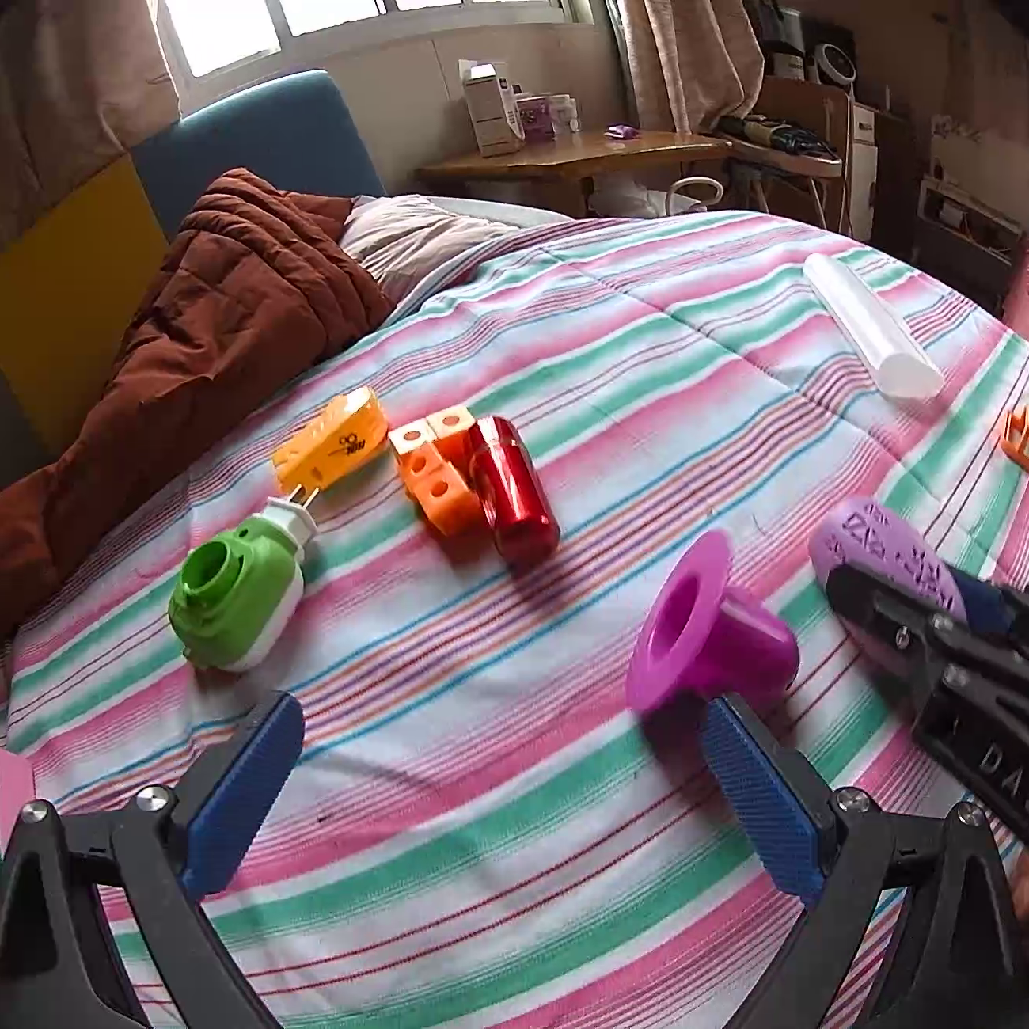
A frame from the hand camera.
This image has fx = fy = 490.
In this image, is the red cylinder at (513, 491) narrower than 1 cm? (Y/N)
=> N.
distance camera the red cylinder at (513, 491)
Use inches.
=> Roughly 7.3 in.
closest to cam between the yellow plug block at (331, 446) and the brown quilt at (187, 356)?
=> The yellow plug block.
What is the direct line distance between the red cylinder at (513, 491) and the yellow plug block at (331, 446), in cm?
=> Roughly 10.6 cm.
